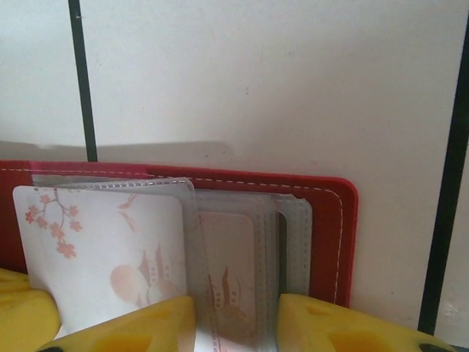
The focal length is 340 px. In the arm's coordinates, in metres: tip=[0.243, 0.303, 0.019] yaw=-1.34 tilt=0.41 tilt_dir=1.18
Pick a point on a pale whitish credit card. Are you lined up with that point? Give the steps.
Pale whitish credit card: at (105, 250)
Where the gripper would land: (238, 312)
Offset right in the image ≈ -0.037 m
Offset up in the image ≈ 0.017 m
Image right, in the arm's axes = (cos(yaw), sin(yaw)) = (cos(-1.34), sin(-1.34)) = (0.229, -0.973)
Image up, in the arm's axes = (-sin(yaw), cos(yaw)) = (0.973, 0.229)
Move = offset right × image right + offset up × image up = -0.037 × (0.229, -0.973) + 0.017 × (0.973, 0.229) = (0.008, 0.040) m
New position = tip + move = (0.243, 0.303) + (0.008, 0.040) = (0.251, 0.343) m
Length of the move = √(0.008² + 0.040²) = 0.041 m
Lined up (within 0.02 m)? 0.041 ≥ 0.02, so no
